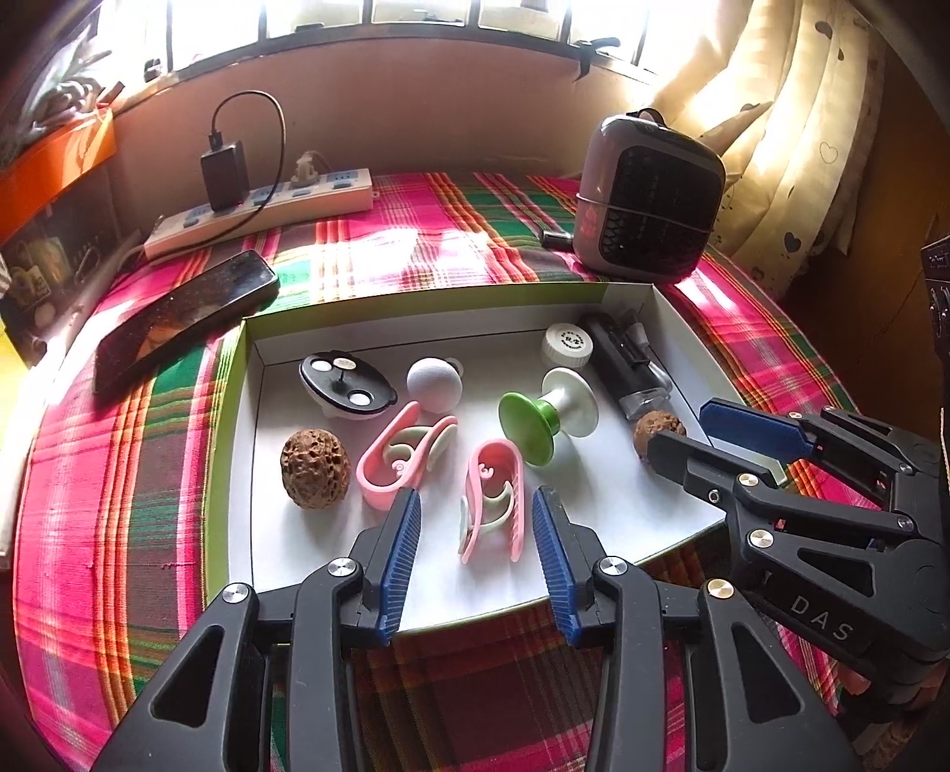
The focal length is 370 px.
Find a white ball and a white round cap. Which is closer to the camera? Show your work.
White ball: pixel (433, 382), depth ≈ 15.6 cm
White round cap: pixel (569, 347), depth ≈ 18.3 cm
Compare the depths: 15.6 < 18.3
Closer to the camera: white ball
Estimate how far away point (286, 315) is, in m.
0.159
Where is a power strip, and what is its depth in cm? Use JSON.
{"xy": [334, 194], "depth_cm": 28.5}
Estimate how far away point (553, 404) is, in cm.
15.0
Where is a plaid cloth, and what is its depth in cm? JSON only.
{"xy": [450, 234], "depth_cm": 28.9}
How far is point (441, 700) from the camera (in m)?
0.098
